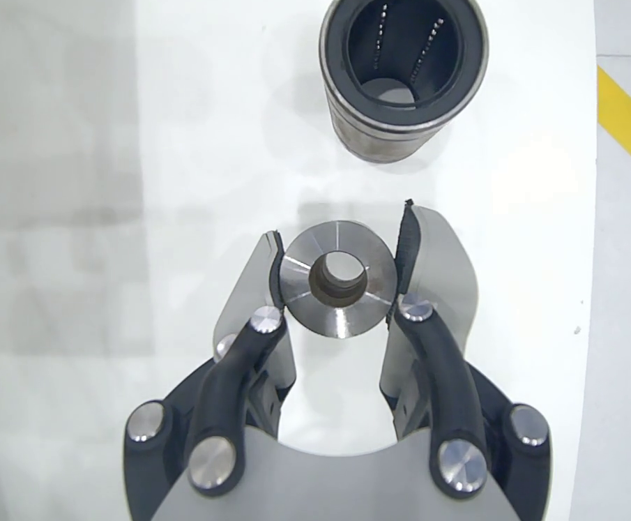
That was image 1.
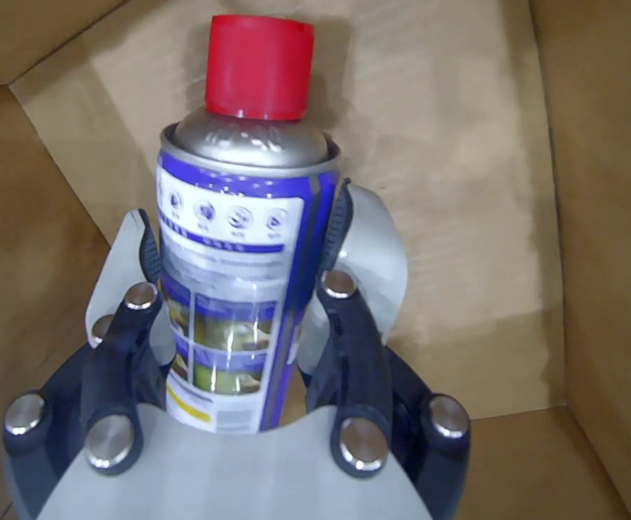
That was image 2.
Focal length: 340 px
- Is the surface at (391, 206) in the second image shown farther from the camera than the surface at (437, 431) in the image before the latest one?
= yes
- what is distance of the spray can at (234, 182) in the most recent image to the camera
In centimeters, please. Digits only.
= 7.8
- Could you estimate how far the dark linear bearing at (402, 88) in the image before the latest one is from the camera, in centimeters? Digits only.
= 15.6
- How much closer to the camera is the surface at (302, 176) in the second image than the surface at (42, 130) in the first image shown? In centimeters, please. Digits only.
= 10.0
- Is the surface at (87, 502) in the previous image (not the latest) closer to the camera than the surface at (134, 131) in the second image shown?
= no
